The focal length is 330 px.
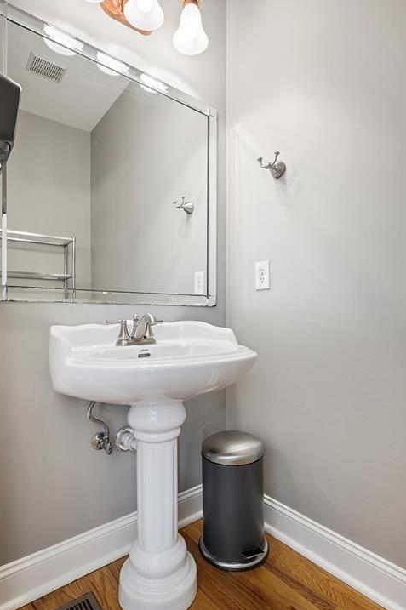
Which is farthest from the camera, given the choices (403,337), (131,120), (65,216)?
(131,120)

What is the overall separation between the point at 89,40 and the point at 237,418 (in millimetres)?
1607

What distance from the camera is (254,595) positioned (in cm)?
104

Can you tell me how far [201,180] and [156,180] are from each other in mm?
214

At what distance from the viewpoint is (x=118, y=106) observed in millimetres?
1308

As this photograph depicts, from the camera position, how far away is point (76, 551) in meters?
1.10

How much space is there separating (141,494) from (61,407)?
39cm

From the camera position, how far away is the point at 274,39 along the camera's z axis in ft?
4.52

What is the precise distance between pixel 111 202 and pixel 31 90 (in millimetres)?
424

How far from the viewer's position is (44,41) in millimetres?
1097

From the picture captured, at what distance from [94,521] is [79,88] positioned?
1.56 metres

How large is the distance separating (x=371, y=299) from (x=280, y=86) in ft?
3.10

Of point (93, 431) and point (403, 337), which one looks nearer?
point (403, 337)

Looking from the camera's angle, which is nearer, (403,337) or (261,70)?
(403,337)

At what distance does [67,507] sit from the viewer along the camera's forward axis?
110cm

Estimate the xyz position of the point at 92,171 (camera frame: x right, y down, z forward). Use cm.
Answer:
(-41, -50, 124)

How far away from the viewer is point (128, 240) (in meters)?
1.34

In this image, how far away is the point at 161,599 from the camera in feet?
3.10

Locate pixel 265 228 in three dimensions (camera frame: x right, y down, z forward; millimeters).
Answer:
(263, -325, 1408)

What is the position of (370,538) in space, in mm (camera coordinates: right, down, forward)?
(538, 750, 1046)

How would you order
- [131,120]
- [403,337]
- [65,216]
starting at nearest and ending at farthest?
[403,337] < [65,216] < [131,120]

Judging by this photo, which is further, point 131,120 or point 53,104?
point 131,120

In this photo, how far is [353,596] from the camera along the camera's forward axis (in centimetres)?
103
